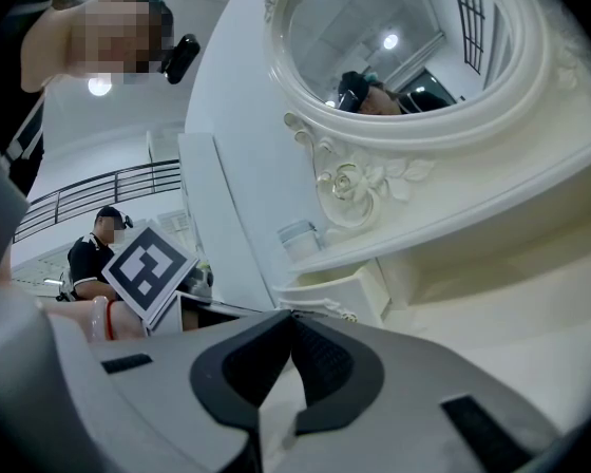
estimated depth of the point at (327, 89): 26.0 centimeters
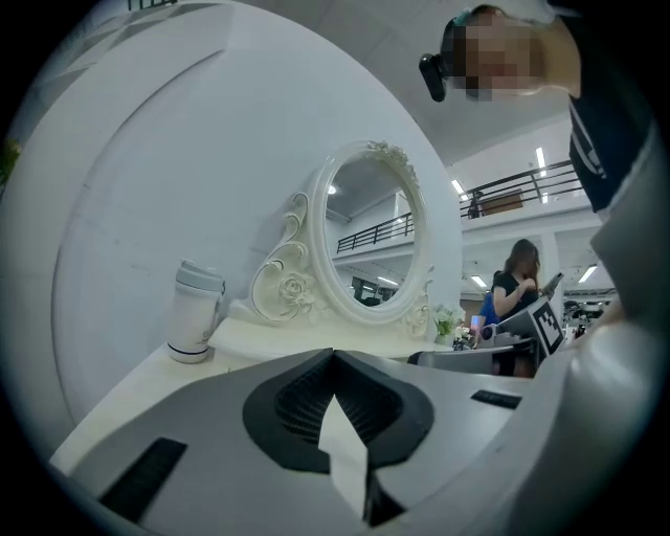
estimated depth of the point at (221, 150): 32.5 centimeters
